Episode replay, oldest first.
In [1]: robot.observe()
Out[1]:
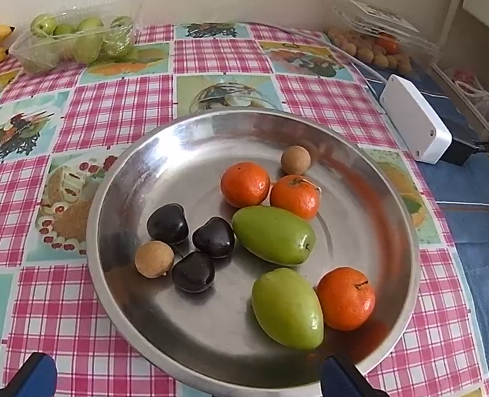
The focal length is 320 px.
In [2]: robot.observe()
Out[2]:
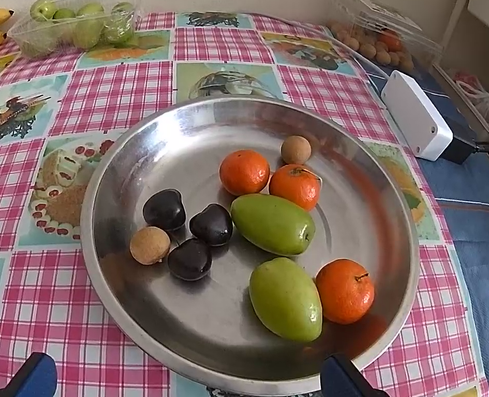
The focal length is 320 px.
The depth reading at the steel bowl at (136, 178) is 9.0 inches.
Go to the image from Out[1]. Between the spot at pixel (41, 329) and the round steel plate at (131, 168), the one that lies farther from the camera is the round steel plate at (131, 168).
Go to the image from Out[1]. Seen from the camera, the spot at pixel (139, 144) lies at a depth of 9.3 inches.
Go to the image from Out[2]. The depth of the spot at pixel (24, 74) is 12.8 inches.
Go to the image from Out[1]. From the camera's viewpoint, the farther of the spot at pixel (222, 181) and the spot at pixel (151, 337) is the spot at pixel (222, 181).
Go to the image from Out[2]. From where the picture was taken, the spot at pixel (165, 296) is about 7.4 inches away.
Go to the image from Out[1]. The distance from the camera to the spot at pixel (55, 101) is 12.9 inches.
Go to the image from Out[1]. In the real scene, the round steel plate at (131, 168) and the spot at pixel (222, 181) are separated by 2.7 inches, point to point.
